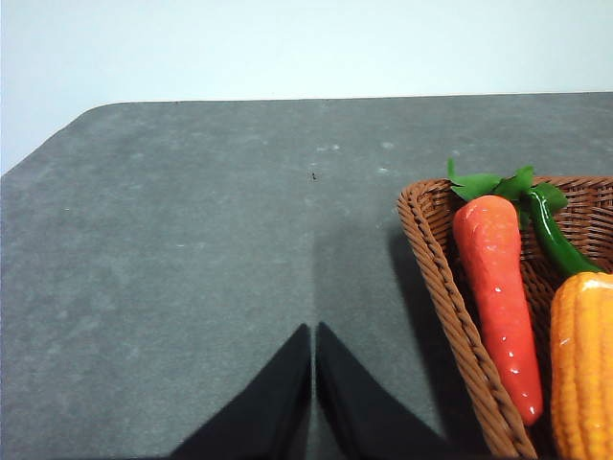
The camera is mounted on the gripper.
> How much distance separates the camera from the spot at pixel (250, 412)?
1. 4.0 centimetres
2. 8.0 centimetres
2
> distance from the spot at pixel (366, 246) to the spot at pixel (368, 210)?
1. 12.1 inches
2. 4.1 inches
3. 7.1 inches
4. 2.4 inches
4
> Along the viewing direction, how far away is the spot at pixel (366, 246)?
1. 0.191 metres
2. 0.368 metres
2
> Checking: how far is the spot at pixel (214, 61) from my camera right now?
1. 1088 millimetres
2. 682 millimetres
2
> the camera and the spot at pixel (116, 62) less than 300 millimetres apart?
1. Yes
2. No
2
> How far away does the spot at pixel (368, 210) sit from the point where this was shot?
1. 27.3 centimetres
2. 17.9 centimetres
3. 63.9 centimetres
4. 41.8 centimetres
4
